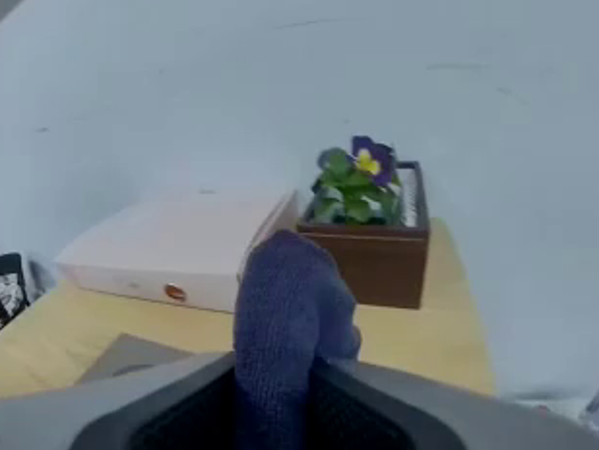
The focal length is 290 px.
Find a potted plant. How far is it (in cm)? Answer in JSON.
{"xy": [367, 212], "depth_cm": 27.5}
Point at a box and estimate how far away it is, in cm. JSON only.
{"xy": [173, 249], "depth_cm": 34.5}
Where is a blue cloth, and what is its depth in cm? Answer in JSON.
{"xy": [293, 305], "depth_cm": 9.3}
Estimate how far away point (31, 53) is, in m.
0.542
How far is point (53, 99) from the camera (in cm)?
58.1
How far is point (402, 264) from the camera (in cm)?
26.3
